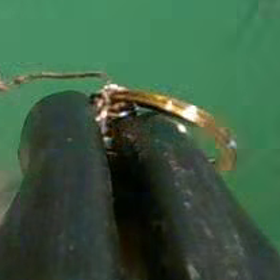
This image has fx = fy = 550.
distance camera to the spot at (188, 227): 63 millimetres.
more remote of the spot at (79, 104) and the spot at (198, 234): The spot at (79, 104).
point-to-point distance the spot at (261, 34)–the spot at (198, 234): 433 millimetres.
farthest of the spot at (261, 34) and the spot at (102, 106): The spot at (261, 34).
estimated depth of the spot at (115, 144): 81 millimetres.
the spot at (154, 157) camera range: 73 millimetres.
